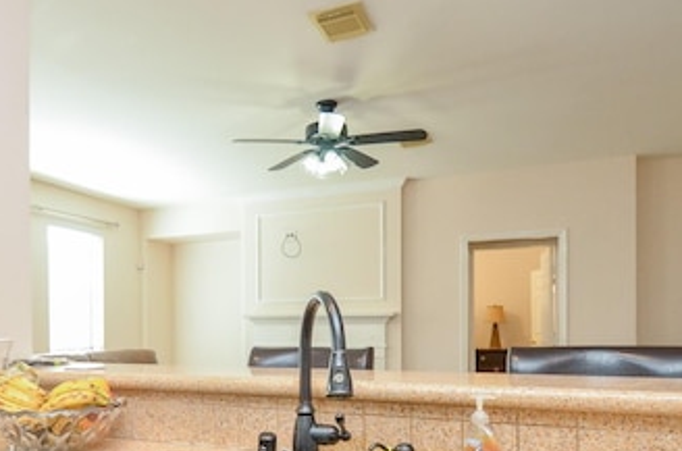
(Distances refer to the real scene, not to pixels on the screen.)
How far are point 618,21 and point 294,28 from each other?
1.47 m

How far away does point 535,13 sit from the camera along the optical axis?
2.85 m

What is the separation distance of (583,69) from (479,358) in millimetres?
4046

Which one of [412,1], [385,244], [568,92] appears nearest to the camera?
[412,1]

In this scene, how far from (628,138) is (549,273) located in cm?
138

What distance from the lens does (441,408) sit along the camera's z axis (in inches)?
42.7

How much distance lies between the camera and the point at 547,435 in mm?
1029

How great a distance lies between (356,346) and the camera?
5.31 meters

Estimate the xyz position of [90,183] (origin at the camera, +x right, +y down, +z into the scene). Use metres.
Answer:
(-2.43, -0.39, 5.27)

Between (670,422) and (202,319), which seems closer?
(670,422)

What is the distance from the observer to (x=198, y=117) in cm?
380

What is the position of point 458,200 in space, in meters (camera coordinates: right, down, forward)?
(1.02, -0.18, 5.49)

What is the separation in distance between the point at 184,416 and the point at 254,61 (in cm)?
226

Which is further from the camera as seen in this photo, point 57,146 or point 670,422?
point 57,146

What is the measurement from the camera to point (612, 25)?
3.00 m

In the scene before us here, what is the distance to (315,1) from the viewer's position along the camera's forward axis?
2.61 metres

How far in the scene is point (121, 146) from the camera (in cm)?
429

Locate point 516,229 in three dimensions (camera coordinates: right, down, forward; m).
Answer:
(1.48, 0.08, 5.29)

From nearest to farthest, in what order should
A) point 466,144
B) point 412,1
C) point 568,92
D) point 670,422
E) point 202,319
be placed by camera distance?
point 670,422
point 412,1
point 568,92
point 466,144
point 202,319

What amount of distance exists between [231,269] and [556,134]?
144 inches

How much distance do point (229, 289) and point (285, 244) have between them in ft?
3.95

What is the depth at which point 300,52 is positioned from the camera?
120 inches

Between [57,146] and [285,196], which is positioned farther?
[285,196]
